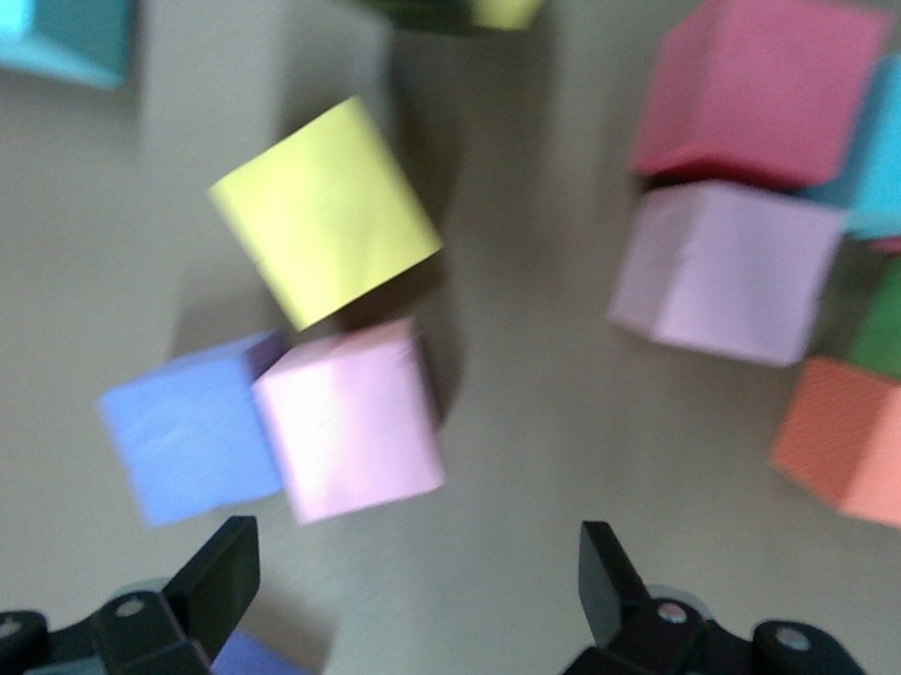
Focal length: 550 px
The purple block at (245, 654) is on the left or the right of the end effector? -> Should be left.
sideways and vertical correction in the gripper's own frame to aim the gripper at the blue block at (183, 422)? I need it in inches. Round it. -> Aligning the claw with the blue block at (183, 422) in the gripper frame takes 4 inches left and 1 inch up.
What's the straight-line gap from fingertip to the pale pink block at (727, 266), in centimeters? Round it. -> The fingertips are 16 centimeters from the pale pink block at (727, 266).
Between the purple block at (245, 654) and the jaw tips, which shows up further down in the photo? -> The purple block at (245, 654) is further down in the photo.
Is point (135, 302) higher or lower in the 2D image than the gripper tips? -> Point (135, 302) is higher in the 2D image.
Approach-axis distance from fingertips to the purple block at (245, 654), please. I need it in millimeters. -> That'd be 122 millimeters.
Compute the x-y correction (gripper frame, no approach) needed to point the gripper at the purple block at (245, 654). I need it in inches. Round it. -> The sideways and vertical offset from the gripper's axis to the purple block at (245, 654) is 4 inches left and 5 inches down.
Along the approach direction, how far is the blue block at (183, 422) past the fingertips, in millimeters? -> 52 millimeters more.
